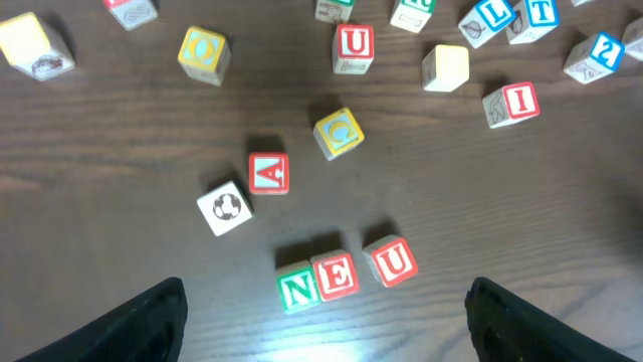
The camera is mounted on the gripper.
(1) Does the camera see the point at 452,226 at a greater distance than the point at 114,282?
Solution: yes
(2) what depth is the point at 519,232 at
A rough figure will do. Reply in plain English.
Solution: About 30 cm.
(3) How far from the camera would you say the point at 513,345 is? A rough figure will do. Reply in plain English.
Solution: It's roughly 7 cm from the lens.
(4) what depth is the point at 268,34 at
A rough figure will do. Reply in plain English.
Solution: Looks like 29 cm.
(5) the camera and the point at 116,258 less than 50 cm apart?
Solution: yes
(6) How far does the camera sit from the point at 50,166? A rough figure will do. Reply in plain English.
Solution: It's about 26 cm away.
